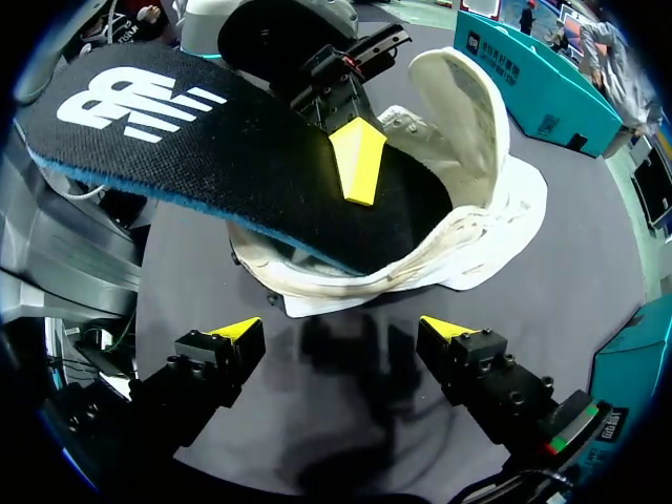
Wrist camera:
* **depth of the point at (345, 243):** 9.4 centimeters
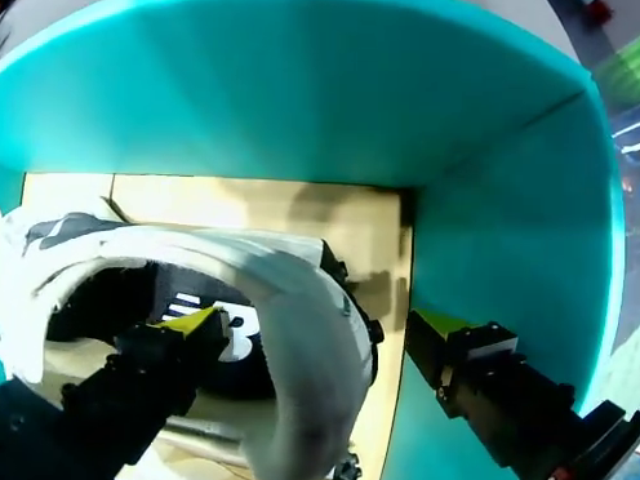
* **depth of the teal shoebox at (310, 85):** 6.3 centimeters
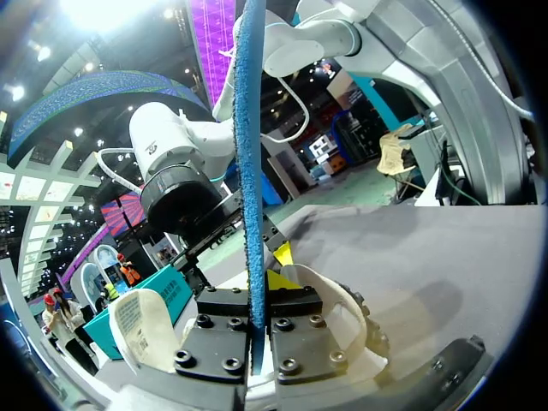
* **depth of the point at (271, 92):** 551.0 centimeters
